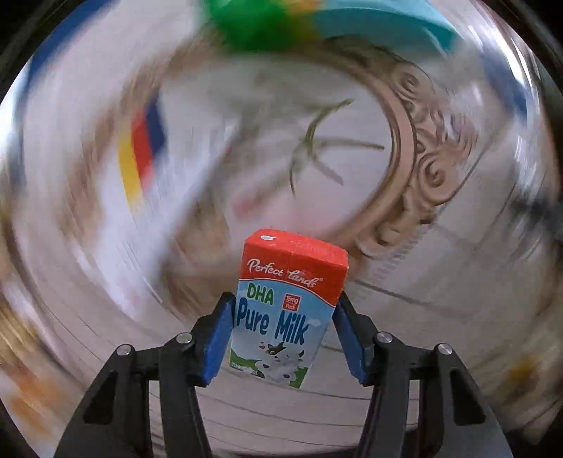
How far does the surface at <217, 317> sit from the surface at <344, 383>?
Around 14.4 centimetres, point to point.

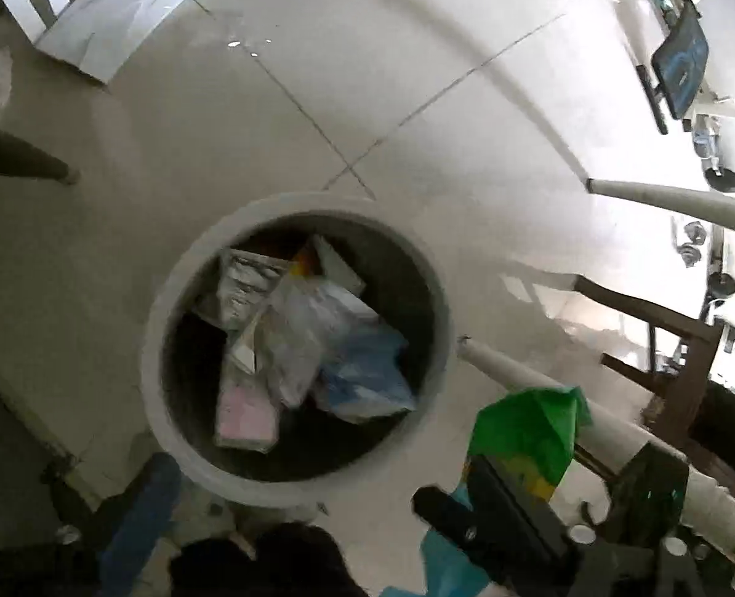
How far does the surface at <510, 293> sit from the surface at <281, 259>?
Around 53.0 centimetres, point to point.

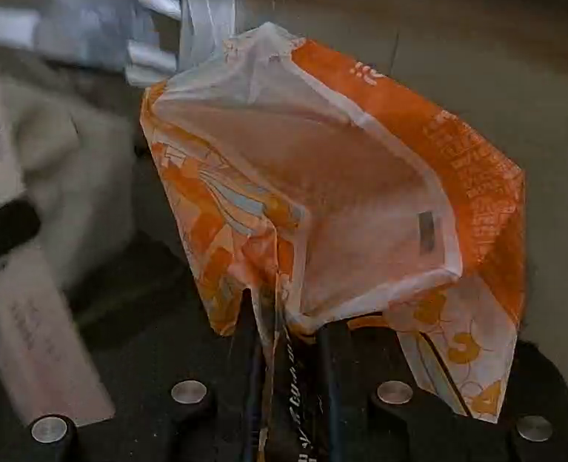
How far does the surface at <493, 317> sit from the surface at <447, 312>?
Around 1.4 centimetres, point to point.

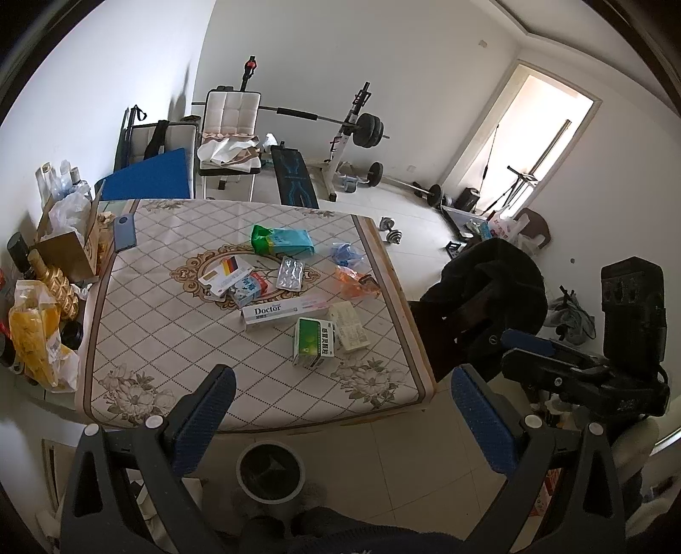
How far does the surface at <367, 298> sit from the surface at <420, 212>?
Around 236.8 centimetres, point to point.

